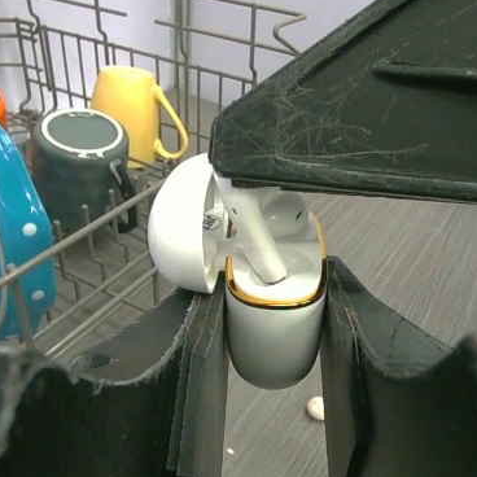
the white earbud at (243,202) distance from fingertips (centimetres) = 4.8
